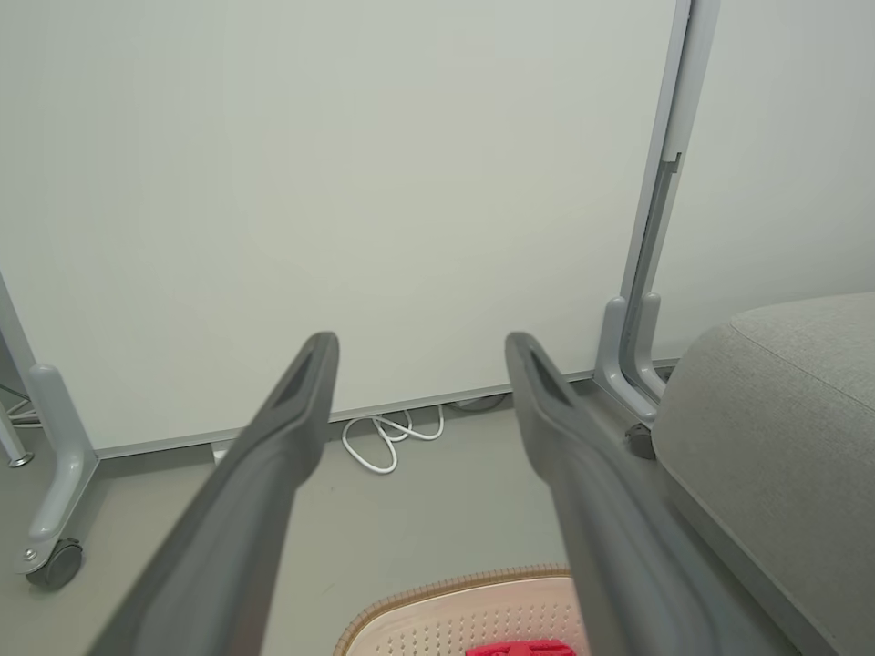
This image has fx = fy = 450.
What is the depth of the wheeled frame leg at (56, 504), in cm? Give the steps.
Actual span ~ 27.8 cm
Edge pixels: (50, 589), (65, 385)
Span in the image = sqrt((65 - 50)**2 + (589 - 385)**2) = 205 px
Depth = focal length * actual span / span in the image = 450 * 27.8 / 205 = 61.0 cm
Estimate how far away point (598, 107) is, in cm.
68.1
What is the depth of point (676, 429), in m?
0.603
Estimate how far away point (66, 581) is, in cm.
58.1
